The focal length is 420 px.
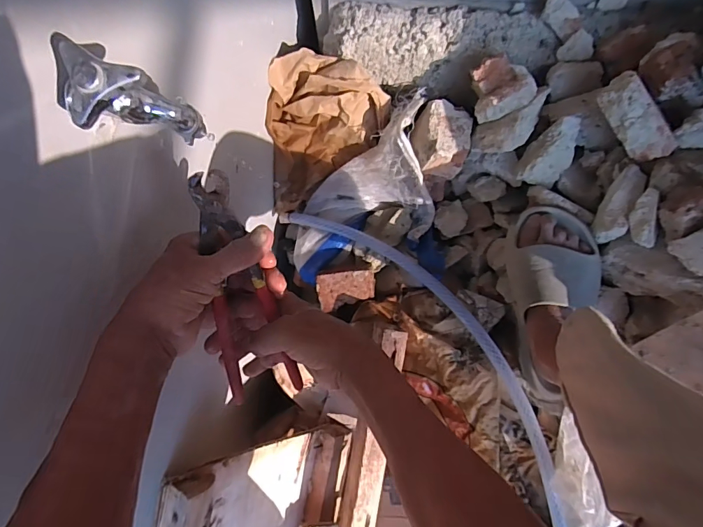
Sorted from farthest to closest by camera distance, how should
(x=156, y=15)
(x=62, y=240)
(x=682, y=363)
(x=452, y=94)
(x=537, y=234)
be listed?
(x=452, y=94), (x=537, y=234), (x=682, y=363), (x=156, y=15), (x=62, y=240)

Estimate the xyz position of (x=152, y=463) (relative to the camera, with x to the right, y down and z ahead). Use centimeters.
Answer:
(-23.3, 23.4, 49.9)

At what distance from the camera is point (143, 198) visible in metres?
0.387

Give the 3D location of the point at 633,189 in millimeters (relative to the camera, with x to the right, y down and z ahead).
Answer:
(354, -93, 533)

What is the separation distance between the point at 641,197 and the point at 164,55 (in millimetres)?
555

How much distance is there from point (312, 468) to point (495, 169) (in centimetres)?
58.1

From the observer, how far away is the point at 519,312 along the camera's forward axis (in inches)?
23.34

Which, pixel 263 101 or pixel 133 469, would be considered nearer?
pixel 133 469

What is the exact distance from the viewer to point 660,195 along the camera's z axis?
20.61 inches

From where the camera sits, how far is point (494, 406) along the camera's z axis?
61.2 cm

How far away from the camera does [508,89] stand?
1.854 feet

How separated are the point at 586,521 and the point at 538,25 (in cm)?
64.0

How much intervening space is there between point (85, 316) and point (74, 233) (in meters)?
0.069

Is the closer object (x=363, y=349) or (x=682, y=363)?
(x=363, y=349)

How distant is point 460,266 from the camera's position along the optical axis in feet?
2.387

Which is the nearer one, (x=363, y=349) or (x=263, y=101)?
(x=363, y=349)

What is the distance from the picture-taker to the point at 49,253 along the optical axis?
0.978ft

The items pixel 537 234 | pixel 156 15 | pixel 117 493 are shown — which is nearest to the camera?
pixel 117 493

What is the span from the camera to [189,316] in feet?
1.060

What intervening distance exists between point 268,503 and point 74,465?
1.570 feet

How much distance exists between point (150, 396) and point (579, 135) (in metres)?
0.614

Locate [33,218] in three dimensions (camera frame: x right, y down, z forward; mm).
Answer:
(-212, -30, 283)

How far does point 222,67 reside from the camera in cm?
49.0
